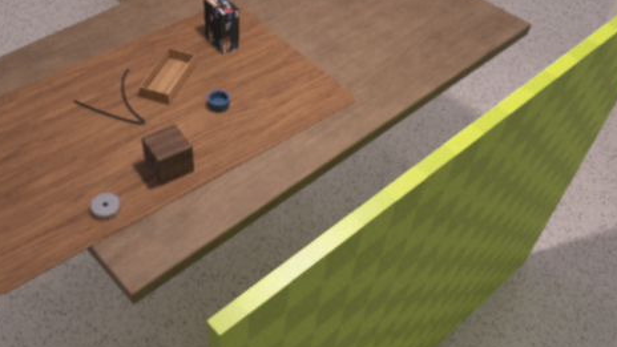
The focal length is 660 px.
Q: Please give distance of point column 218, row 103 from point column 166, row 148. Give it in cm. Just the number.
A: 18.3
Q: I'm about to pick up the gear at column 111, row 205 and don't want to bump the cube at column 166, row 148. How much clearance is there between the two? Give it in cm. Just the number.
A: 6.8
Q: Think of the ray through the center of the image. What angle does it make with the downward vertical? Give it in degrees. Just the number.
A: 42
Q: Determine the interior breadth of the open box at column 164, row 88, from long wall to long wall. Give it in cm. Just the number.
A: 5.1
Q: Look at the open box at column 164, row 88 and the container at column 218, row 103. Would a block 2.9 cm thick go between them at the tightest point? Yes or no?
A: Yes
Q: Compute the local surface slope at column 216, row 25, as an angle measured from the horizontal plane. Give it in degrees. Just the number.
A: 90
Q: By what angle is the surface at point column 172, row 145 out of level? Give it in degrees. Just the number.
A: 1
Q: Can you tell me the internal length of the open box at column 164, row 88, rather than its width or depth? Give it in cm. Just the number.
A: 11.3
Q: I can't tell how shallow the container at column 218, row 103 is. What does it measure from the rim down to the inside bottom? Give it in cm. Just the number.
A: 1.5
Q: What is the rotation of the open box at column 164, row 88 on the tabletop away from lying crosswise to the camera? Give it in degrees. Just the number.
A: 73
